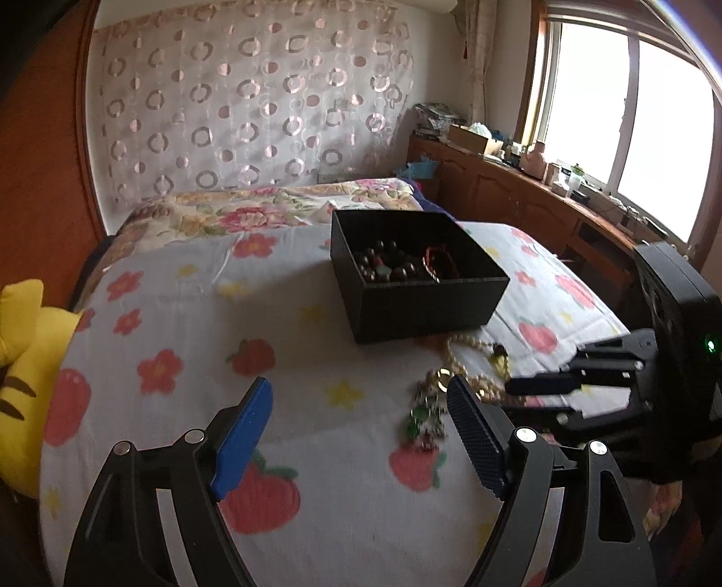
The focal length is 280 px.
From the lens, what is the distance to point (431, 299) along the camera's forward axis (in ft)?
0.639

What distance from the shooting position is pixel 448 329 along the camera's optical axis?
0.747 ft

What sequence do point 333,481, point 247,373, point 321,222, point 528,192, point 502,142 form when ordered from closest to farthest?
point 333,481, point 247,373, point 321,222, point 528,192, point 502,142

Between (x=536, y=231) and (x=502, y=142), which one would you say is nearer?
(x=536, y=231)

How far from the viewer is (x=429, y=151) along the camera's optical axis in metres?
1.806

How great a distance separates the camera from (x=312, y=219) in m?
0.970

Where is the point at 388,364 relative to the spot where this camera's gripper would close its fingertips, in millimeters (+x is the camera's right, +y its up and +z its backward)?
(21, -7, -70)

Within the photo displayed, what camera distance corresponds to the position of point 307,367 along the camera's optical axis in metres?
0.192

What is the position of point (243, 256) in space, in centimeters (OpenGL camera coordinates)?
(-13.1, 5.7, -28.8)

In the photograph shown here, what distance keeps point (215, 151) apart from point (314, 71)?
86.9 centimetres

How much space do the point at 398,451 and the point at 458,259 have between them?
0.196 m

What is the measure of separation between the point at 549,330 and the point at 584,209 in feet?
4.319

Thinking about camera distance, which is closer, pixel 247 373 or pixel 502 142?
pixel 247 373

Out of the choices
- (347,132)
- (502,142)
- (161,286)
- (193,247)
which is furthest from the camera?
(347,132)

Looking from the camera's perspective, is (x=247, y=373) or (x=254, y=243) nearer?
(x=247, y=373)

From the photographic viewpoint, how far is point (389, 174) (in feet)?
6.815

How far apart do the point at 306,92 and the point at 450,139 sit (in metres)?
1.051

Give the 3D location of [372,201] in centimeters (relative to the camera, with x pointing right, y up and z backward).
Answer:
(5.3, 47.3, -118.2)

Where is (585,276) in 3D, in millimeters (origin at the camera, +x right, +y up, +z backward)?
(1131, 155, -1052)

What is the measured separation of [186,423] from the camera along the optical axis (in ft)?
0.469

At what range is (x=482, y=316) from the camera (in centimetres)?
22.8

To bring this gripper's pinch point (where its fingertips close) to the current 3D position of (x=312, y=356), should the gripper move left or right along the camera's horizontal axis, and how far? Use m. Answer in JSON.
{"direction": "left", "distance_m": 0.035}

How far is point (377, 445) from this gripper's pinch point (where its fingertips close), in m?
0.055

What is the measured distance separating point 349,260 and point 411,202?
1086 millimetres

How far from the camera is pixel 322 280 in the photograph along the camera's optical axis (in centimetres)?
26.8

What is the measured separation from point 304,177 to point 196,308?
1961 mm

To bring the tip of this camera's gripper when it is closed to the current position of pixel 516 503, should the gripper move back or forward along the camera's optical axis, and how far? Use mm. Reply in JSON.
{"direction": "back", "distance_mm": 87}
